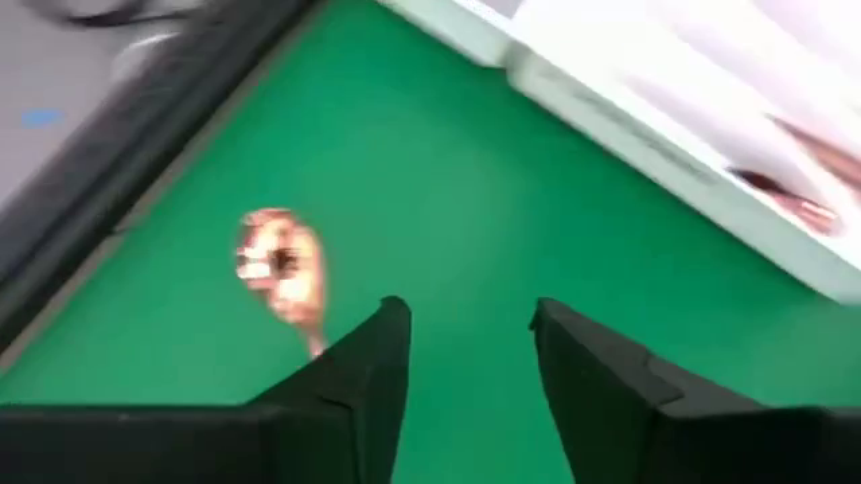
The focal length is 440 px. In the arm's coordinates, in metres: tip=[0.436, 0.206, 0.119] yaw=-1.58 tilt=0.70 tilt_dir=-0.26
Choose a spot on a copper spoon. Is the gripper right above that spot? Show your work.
Copper spoon: pixel (279, 250)
Spot straight below the gripper: (408, 357)
Gap right in the picture: about -0.065 m
Gap up in the picture: about 0.046 m
Picture right, in the arm's axes = (cos(yaw), sin(yaw)) = (cos(-1.58), sin(-1.58)) = (-0.009, -1.000)
Picture up, in the arm's axes = (-sin(yaw), cos(yaw)) = (1.000, -0.009)
Move = gap right * picture right + gap up * picture up = -0.065 * (-0.009, -1.000) + 0.046 * (1.000, -0.009) = (0.047, 0.065) m
Target = tip + move = (0.436, 0.206) + (0.047, 0.065) = (0.483, 0.271) m
Length of the move = sqrt(0.047^2 + 0.065^2) = 0.080 m
Lined up (within 0.02 m)? 0.080 >= 0.02, so no
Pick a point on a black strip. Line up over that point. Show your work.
Black strip: pixel (61, 217)
Spot straight below the gripper: (408, 357)
Gap right in the picture: about -0.157 m
Gap up in the picture: about 0.055 m
Picture right, in the arm's axes = (cos(yaw), sin(yaw)) = (cos(-1.58), sin(-1.58)) = (-0.009, -1.000)
Picture up, in the arm's axes = (-sin(yaw), cos(yaw)) = (1.000, -0.009)
Move = gap right * picture right + gap up * picture up = -0.157 * (-0.009, -1.000) + 0.055 * (1.000, -0.009) = (0.056, 0.157) m
Target = tip + move = (0.436, 0.206) + (0.056, 0.157) = (0.492, 0.363) m
Length of the move = sqrt(0.056^2 + 0.157^2) = 0.167 m
Lined up before the move (within 0.02 m)? 0.167 >= 0.02, so no
